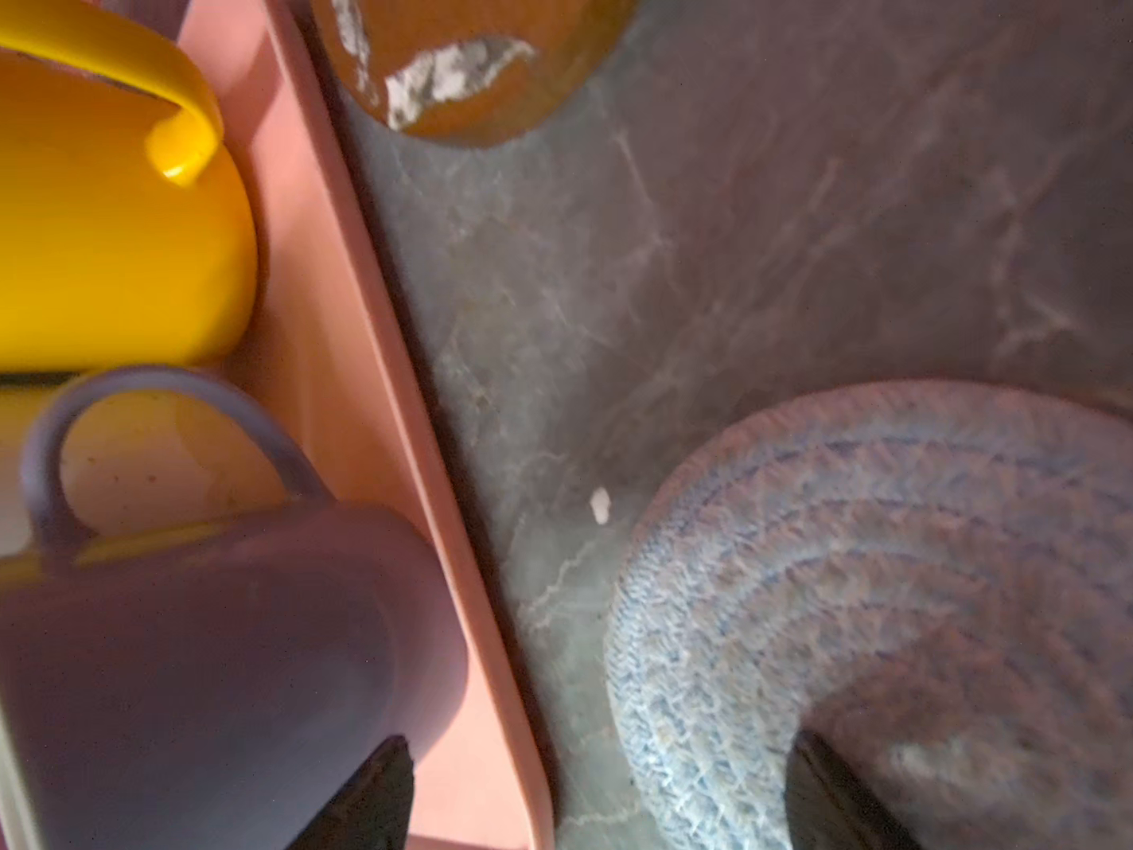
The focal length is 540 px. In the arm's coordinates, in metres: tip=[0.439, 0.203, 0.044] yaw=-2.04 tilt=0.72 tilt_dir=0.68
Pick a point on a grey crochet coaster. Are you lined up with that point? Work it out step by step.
Grey crochet coaster: pixel (997, 619)
Going straight down, the gripper lands at: (655, 704)
Error right in the image ≈ 0.053 m
Error up in the image ≈ 0.032 m
Image right, in the arm's axes = (cos(yaw), sin(yaw)) = (cos(-2.04), sin(-2.04)) = (-0.452, -0.892)
Image up, in the arm's axes = (-sin(yaw), cos(yaw)) = (0.892, -0.452)
Move = error right × image right + error up × image up = 0.053 × (-0.452, -0.892) + 0.032 × (0.892, -0.452) = (0.005, -0.062) m
New position = tip + move = (0.439, 0.203) + (0.005, -0.062) = (0.444, 0.141) m
Distance to move = √(0.005² + (-0.062)²) = 0.062 m
Lined up (within 0.02 m)? 0.062 ≥ 0.02, so no
